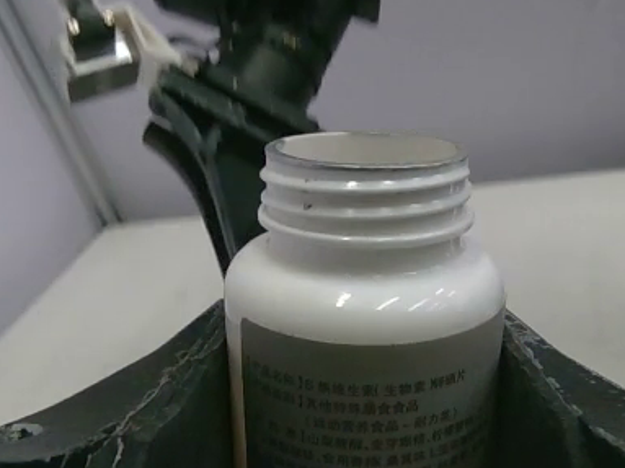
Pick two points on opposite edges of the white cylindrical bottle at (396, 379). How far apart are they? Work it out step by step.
Physical size: about 4.4 cm
Opposite edges: (232, 379), (495, 379)
Size in the image = 495 - 232 = 263 px
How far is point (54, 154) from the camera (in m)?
0.815
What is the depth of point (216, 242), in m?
0.374
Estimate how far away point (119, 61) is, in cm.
33.4
